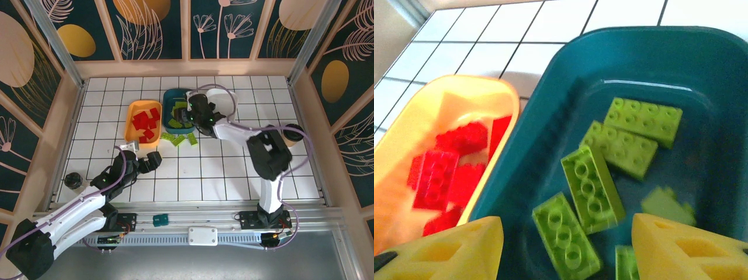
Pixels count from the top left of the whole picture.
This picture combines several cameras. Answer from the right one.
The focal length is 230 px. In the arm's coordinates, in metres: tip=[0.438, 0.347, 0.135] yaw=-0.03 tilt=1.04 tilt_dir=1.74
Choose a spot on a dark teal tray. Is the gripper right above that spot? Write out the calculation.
Dark teal tray: pixel (543, 128)
Spot straight below the gripper: (610, 254)
Gap right in the picture ≈ -0.045 m
Gap up in the picture ≈ 0.109 m
Picture right, in the arm's axes = (cos(yaw), sin(yaw)) = (cos(-0.03), sin(-0.03)) = (1.000, -0.030)
Picture up, in the arm's axes = (-sin(yaw), cos(yaw)) = (0.030, 1.000)
Move = gap right × picture right + gap up × picture up = -0.045 × (1.000, -0.030) + 0.109 × (0.030, 1.000) = (-0.042, 0.110) m
Goal = tip + move = (0.438, 0.347) + (-0.042, 0.110) = (0.396, 0.457) m
Distance to move = √((-0.042)² + 0.110²) = 0.118 m
Lined up (within 0.02 m)? 0.118 ≥ 0.02, so no
